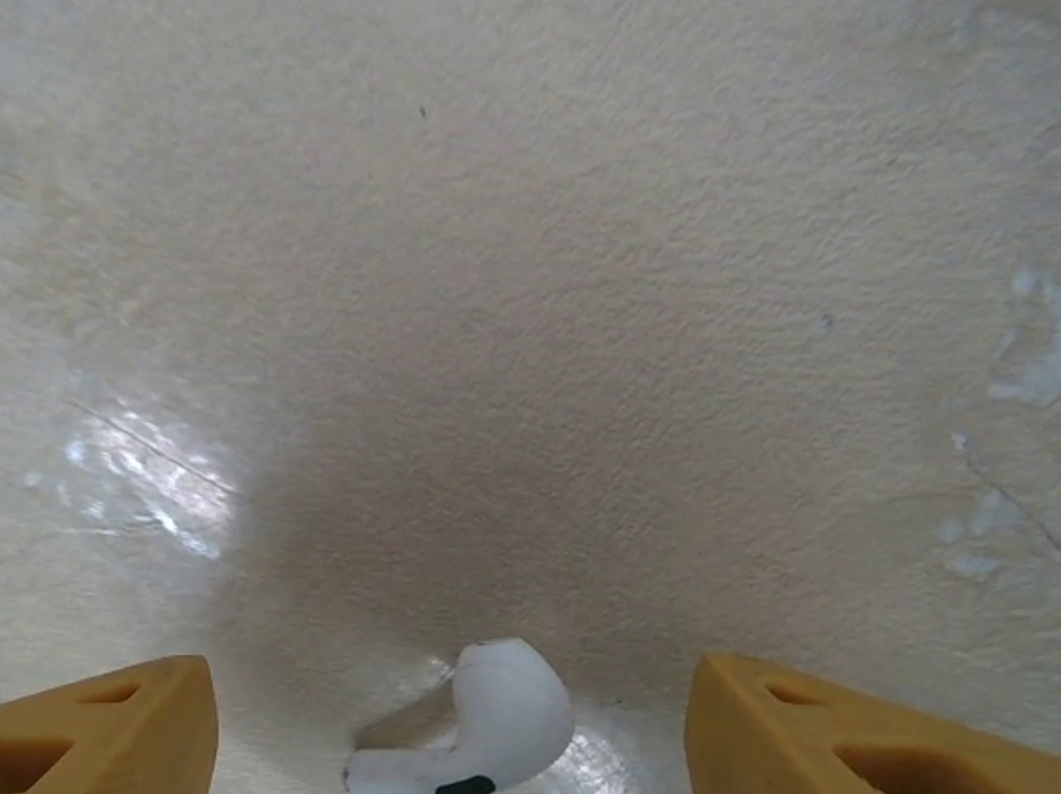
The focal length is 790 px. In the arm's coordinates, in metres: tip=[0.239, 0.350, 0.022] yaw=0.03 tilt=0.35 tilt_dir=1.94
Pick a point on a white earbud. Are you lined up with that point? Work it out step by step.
White earbud: pixel (487, 719)
Spot straight below the gripper: (456, 674)
Error right in the picture ≈ 0.004 m
Error up in the picture ≈ -0.004 m
Picture right, in the arm's axes = (cos(yaw), sin(yaw)) = (cos(0.03), sin(0.03)) = (1.000, 0.030)
Picture up, in the arm's axes = (-sin(yaw), cos(yaw)) = (-0.030, 1.000)
Move = error right × picture right + error up × picture up = 0.004 × (1.000, 0.030) + (-0.004) × (-0.030, 1.000) = (0.004, -0.004) m
Target = tip + move = (0.239, 0.350) + (0.004, -0.004) = (0.243, 0.346) m
Distance to move = √(0.004² + (-0.004)²) = 0.006 m
Lined up (within 0.02 m)? 0.006 < 0.02, so yes
